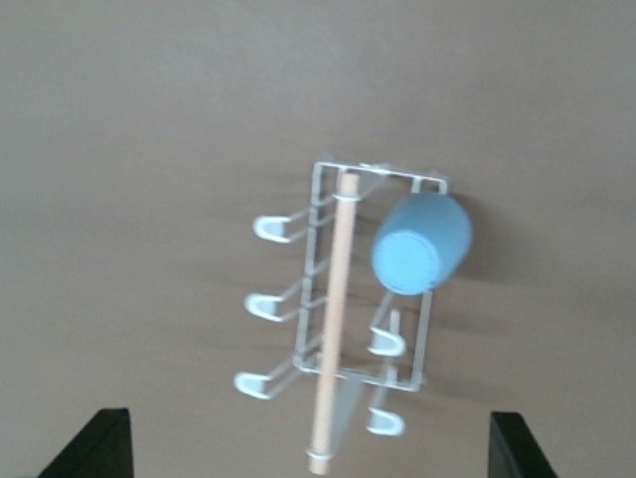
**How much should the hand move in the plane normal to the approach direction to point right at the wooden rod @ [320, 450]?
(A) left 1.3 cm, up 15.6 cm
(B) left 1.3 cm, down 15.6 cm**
B

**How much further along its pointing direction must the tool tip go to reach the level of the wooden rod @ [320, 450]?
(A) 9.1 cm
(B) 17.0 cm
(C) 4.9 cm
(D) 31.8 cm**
D

